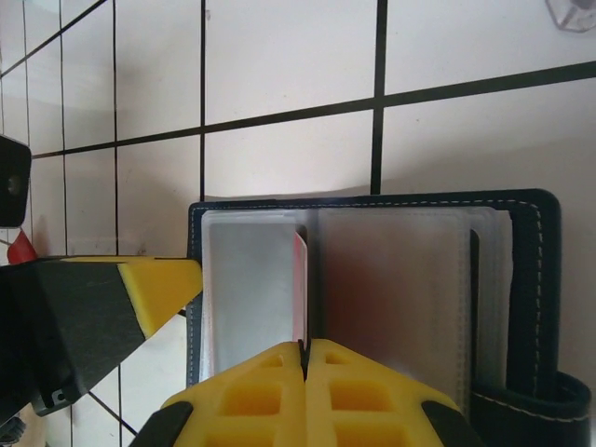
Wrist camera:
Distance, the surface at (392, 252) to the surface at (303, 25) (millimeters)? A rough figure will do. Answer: Somewhere around 96 millimetres.
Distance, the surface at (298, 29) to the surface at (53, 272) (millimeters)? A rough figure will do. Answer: Somewhere around 142 millimetres.
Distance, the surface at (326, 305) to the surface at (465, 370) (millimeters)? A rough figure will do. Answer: Somewhere around 48 millimetres.
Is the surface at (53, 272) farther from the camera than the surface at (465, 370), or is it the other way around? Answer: That would be the surface at (53, 272).
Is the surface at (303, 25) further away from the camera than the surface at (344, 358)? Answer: yes
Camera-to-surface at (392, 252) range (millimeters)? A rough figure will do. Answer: Estimated at 112 millimetres.
